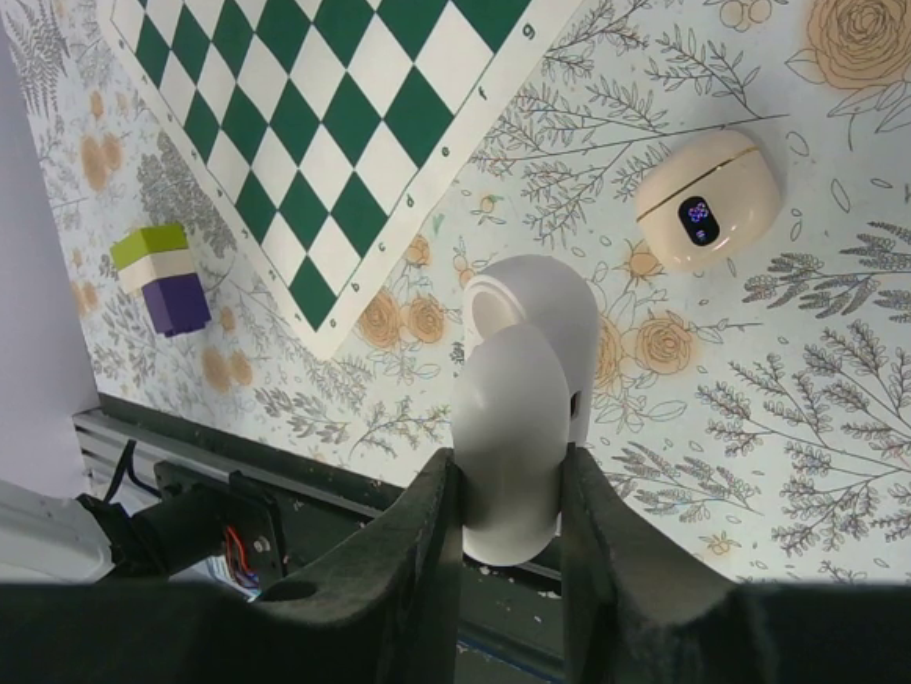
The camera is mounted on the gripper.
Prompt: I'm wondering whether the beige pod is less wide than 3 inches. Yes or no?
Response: yes

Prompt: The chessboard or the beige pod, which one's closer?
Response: the beige pod

